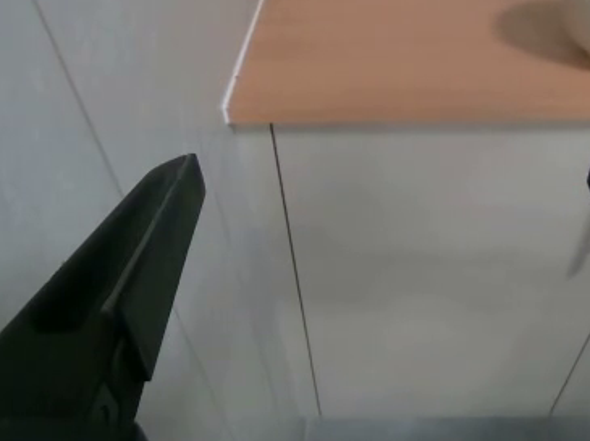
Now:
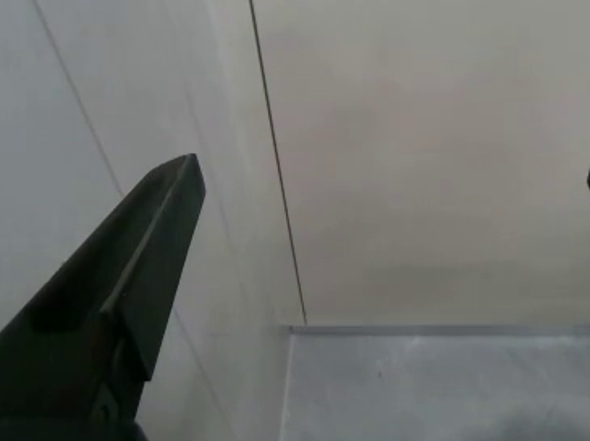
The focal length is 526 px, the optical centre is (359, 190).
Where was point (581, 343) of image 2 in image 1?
[542, 426]
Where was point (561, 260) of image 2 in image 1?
[518, 382]
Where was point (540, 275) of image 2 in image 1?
[503, 390]
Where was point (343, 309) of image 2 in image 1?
[353, 408]
